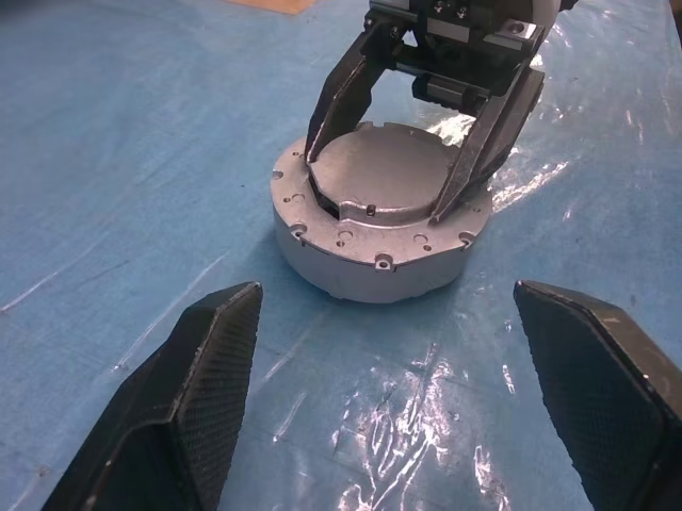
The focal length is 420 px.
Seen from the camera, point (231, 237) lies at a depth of 0.204 m.
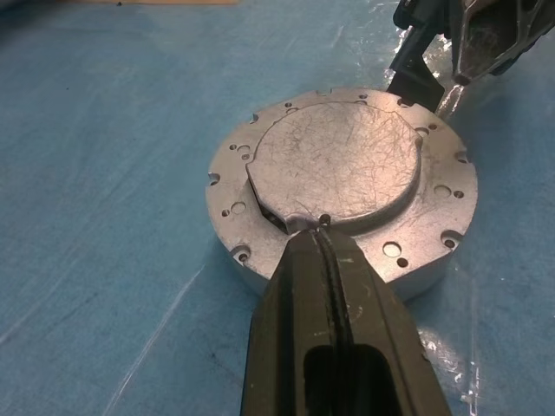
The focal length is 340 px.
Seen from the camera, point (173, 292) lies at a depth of 0.139 m.
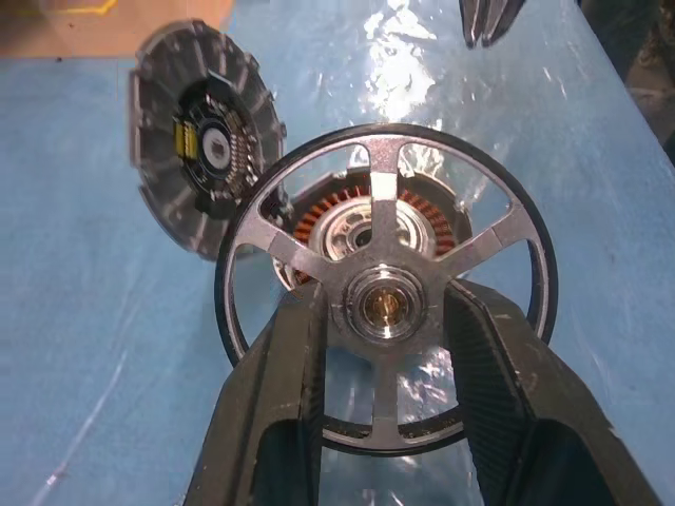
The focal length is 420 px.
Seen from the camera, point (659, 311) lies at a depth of 0.188 m.
